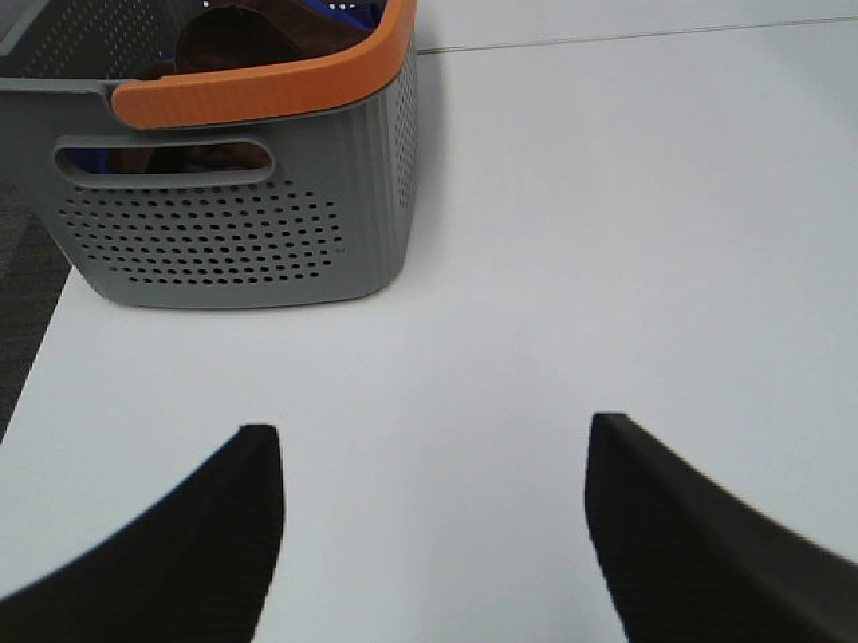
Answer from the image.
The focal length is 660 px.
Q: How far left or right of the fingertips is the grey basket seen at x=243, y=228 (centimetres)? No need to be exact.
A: My estimate is 11 centimetres left.
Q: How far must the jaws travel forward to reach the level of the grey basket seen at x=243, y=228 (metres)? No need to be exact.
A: About 0.30 metres.
